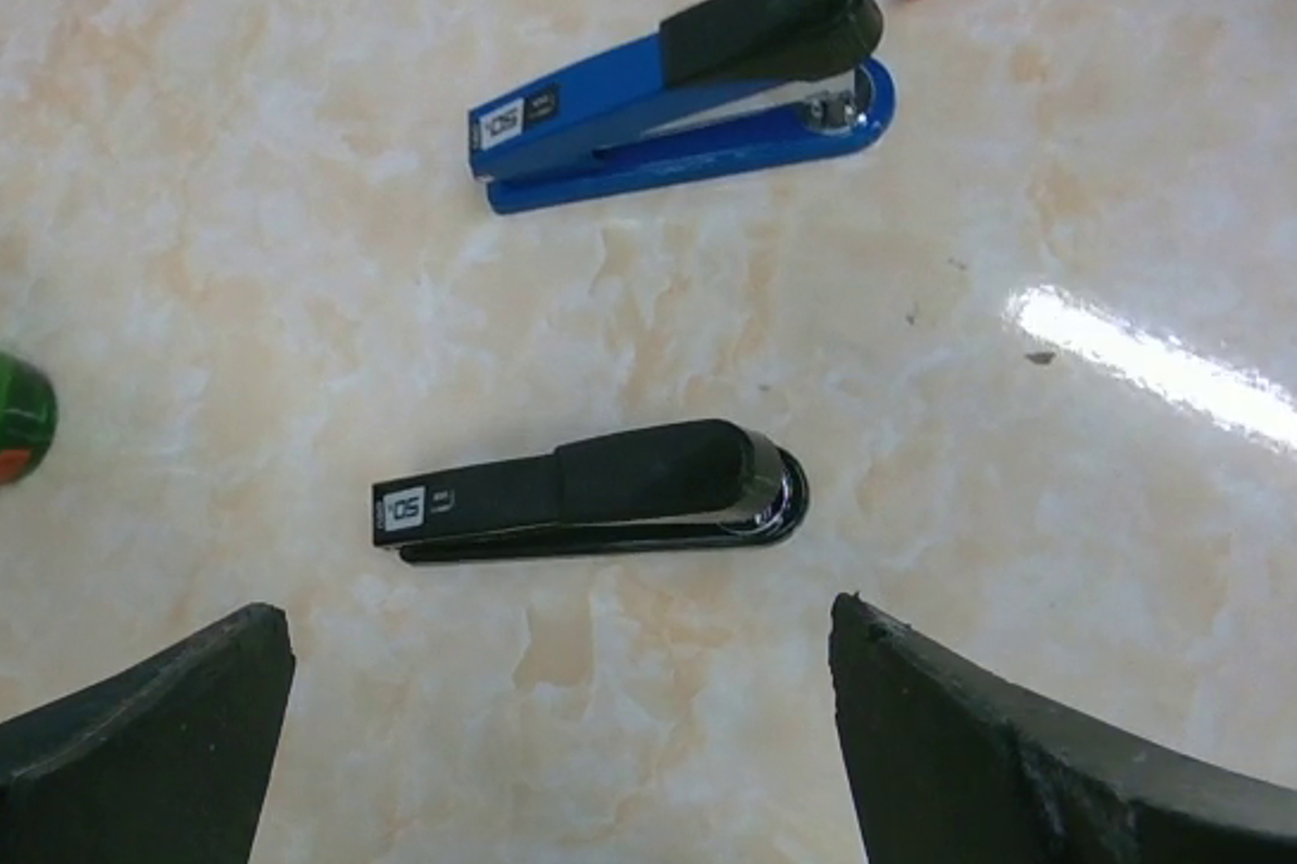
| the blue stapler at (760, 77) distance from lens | 11.5 inches |
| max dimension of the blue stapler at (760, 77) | 5.5 inches |
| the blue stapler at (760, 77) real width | 2.3 inches |
